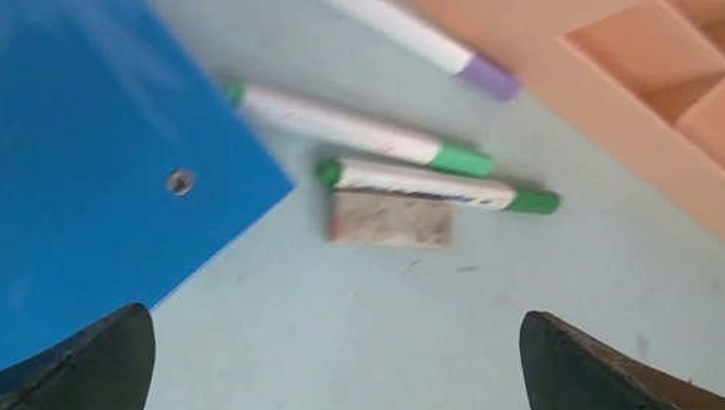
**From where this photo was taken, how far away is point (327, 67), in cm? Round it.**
Approx. 26 cm

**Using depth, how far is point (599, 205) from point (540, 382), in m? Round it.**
Approx. 0.22 m

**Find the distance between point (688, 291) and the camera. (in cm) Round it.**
Approx. 36 cm

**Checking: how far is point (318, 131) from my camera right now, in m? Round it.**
Approx. 0.26 m

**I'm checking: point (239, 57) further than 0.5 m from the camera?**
No

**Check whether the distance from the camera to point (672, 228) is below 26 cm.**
No

